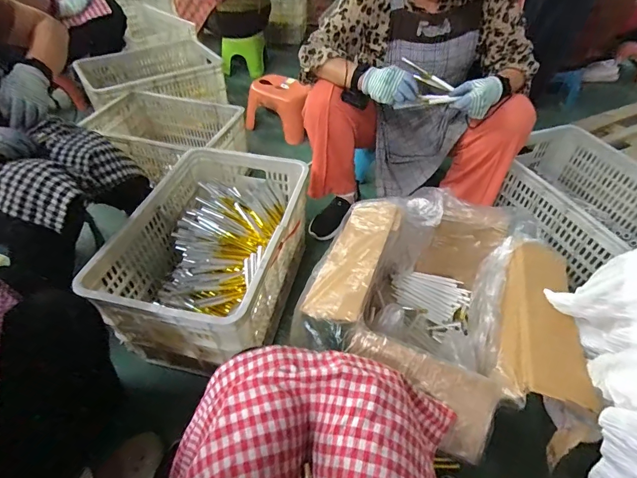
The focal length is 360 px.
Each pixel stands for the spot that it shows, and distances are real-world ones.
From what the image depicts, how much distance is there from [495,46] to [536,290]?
26.10 inches

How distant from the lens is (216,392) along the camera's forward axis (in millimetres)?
501

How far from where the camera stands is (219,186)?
106.1 centimetres

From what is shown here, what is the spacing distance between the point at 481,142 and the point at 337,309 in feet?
2.119

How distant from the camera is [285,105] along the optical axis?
1.535 metres

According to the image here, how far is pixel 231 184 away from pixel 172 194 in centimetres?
18.8

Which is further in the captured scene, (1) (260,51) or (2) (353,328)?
(1) (260,51)

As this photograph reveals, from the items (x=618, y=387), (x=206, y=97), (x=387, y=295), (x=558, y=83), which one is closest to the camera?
(x=618, y=387)

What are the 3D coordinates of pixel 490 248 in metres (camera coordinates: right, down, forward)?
(0.414, 0.022, 0.860)

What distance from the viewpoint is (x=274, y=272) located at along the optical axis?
32.89 inches

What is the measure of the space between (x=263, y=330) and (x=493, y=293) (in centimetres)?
53.3

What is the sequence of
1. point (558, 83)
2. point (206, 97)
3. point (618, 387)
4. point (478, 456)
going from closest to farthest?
point (618, 387) → point (478, 456) → point (206, 97) → point (558, 83)

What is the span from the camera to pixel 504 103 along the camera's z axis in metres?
0.894

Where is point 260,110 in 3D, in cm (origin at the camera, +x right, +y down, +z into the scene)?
(-25.8, -57.1, 158.7)

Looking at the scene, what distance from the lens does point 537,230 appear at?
0.860 m

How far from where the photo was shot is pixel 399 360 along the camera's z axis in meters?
0.609

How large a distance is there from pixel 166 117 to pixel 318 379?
1.266 metres

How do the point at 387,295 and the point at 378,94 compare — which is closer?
the point at 378,94

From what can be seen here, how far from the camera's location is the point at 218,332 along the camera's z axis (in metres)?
0.677

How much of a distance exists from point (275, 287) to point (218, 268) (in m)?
0.197

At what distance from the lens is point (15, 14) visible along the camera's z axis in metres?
0.859

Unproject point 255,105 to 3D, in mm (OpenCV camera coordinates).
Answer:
(-273, -584, 1565)

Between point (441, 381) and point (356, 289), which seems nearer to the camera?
point (441, 381)
